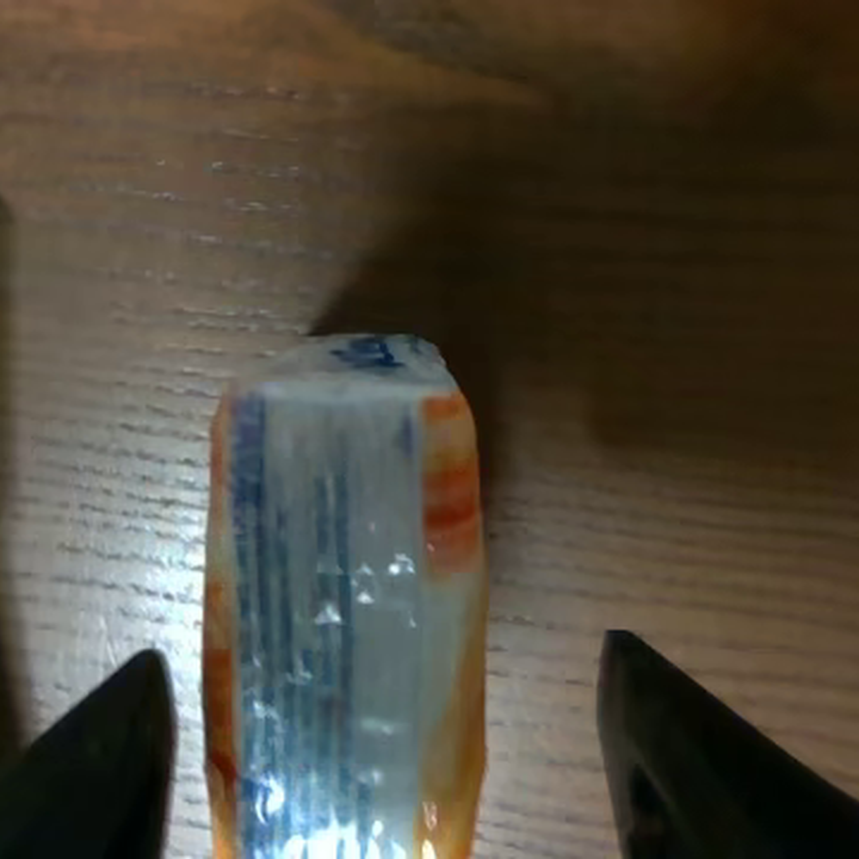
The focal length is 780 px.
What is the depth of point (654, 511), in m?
0.13
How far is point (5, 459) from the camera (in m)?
0.14
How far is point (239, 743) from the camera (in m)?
0.08
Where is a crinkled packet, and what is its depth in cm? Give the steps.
Position in the image: (344, 557)
Opposite edges: (206, 597), (485, 597)
Size in pixels = 485 - 206 = 279 px
Actual size ≈ 2.9 cm
Distance = focal length × actual size / size in pixels = 780 × 2.9 / 279 = 8.1 cm
